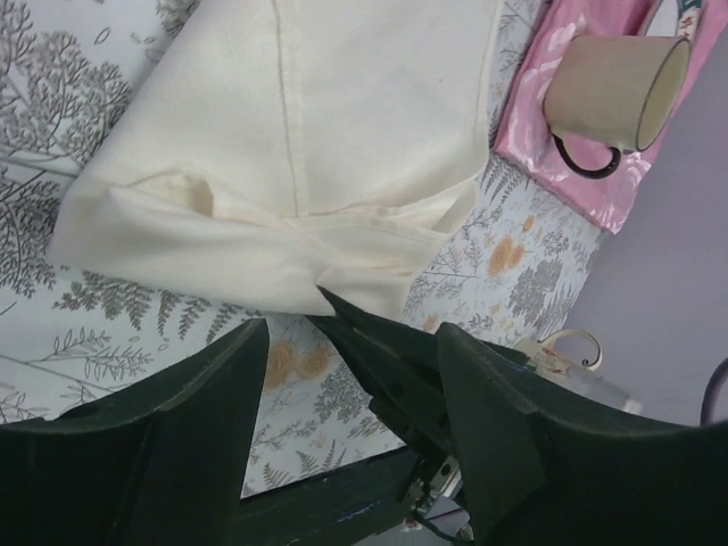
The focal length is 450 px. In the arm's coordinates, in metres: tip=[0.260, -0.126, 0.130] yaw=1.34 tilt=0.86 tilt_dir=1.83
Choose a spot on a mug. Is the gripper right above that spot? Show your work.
Mug: pixel (612, 91)
Spot straight below the gripper: (215, 250)
Gap right in the picture ≈ 0.334 m
Gap up in the picture ≈ 0.045 m
Picture right, in the arm's axes = (cos(yaw), sin(yaw)) = (cos(1.34), sin(1.34)) = (0.229, 0.973)
Picture up, in the arm's axes = (-sin(yaw), cos(yaw)) = (-0.973, 0.229)
Move = gap right · picture right + gap up · picture up = 0.334 · (0.229, 0.973) + 0.045 · (-0.973, 0.229) = (0.033, 0.335) m
Target = tip + move = (0.260, -0.126) + (0.033, 0.335) = (0.293, 0.209) m
Length of the move = √(0.033² + 0.335²) = 0.337 m
Lined up (within 0.02 m)? 0.337 ≥ 0.02, so no
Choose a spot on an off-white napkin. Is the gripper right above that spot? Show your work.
Off-white napkin: pixel (299, 148)
Spot straight below the gripper: (215, 250)
Gap right in the picture ≈ 0.068 m
Gap up in the picture ≈ 0.031 m
Picture right, in the arm's axes = (cos(yaw), sin(yaw)) = (cos(1.34), sin(1.34)) = (0.229, 0.973)
Picture up, in the arm's axes = (-sin(yaw), cos(yaw)) = (-0.973, 0.229)
Move = gap right · picture right + gap up · picture up = 0.068 · (0.229, 0.973) + 0.031 · (-0.973, 0.229) = (-0.015, 0.073) m
Target = tip + move = (0.260, -0.126) + (-0.015, 0.073) = (0.245, -0.053) m
Length of the move = √((-0.015)² + 0.073²) = 0.075 m
Lined up (within 0.02 m)? 0.075 ≥ 0.02, so no
